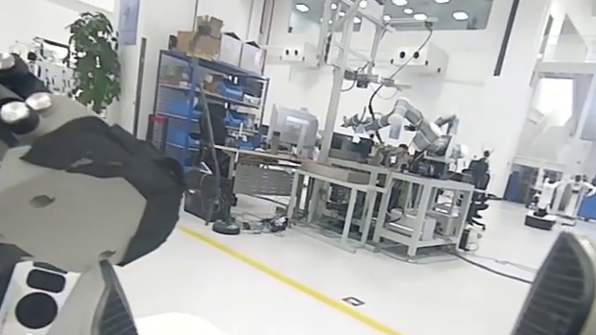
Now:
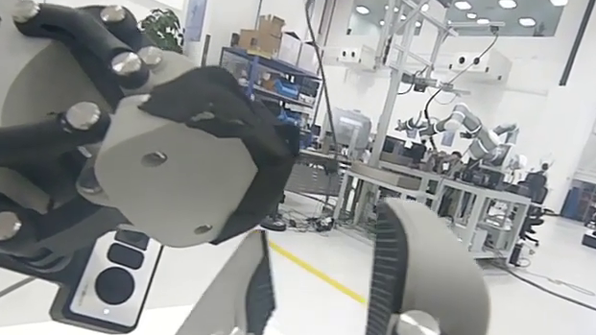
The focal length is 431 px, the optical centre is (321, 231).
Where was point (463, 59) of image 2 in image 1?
[403, 53]
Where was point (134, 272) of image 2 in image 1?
[56, 295]
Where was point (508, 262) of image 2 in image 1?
[457, 247]
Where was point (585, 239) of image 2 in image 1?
[527, 220]
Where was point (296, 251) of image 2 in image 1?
[251, 254]
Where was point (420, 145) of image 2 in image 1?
[368, 140]
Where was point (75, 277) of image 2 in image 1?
out of view
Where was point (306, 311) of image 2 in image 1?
[265, 312]
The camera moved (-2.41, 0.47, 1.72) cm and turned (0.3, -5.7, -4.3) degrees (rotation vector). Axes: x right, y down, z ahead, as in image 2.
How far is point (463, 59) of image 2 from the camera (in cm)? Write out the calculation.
Match in image 1: (403, 53)
Lens distortion: small
Without the rotation = (403, 53) rotated by (-0.3, 5.7, 4.3) degrees = (462, 59)
Shift in x = 462 - 463 = -1 px, too small to triangulate
Depth ≈ 630.8 cm
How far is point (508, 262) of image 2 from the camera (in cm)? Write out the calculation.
Match in image 1: (457, 247)
Lens distortion: small
Without the rotation = (457, 247) rotated by (-0.3, 5.7, 4.3) degrees = (504, 262)
Shift in x = 504 - 508 = -4 px, too small to triangulate
Depth ≈ 470.8 cm
